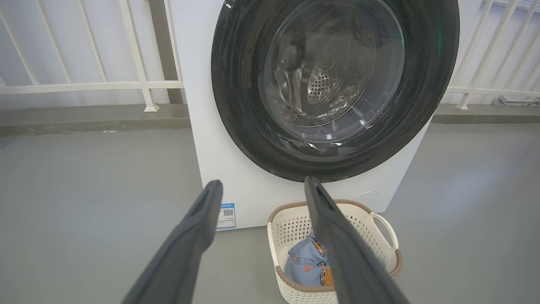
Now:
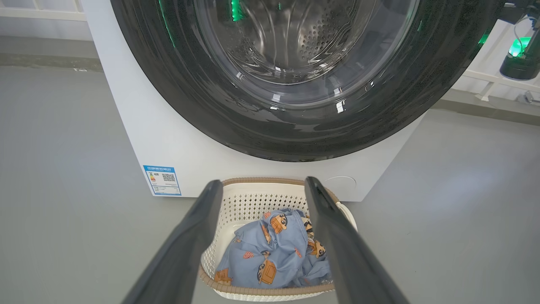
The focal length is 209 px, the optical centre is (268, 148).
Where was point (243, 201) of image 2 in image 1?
[291, 224]
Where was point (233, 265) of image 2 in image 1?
[297, 278]
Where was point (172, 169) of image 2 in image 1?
[232, 205]
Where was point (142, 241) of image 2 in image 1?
[211, 272]
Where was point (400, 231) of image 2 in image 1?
[423, 232]
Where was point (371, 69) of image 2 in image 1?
[381, 105]
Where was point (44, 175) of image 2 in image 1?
[107, 228]
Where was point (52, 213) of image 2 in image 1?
[124, 260]
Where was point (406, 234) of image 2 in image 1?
[428, 234]
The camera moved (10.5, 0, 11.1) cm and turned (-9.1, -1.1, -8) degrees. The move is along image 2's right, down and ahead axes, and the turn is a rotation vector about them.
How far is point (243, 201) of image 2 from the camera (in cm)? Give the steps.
In image 1: (291, 224)
Lens distortion: small
With the camera's turn undone = (291, 224) rotated by (9.1, 1.1, 8) degrees = (286, 191)
Parallax in x = 286 − 243 = 43 px
Pixels from centre = 286 − 268 = 18 px
Depth = (focal length × move right − pixels from centre × move ahead) / parallax = (209 × 10.5 − 18 × 11.1) / 43 = (2194.5 − 199.8) / 43 = 1994.7 / 43 = 46.4 cm
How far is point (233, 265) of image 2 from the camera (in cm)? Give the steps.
In image 1: (297, 278)
Lens distortion: small
With the camera's turn undone = (297, 278) rotated by (9.1, 1.1, 8) degrees = (284, 239)
Parallax in x = 284 − 233 = 51 px
Pixels from centre = 284 − 268 = 16 px
Depth = (focal length × move right − pixels from centre × move ahead) / parallax = (209 × 10.5 − 16 × 11.1) / 51 = (2194.5 − 177.6) / 51 = 2016.9 / 51 = 39.5 cm
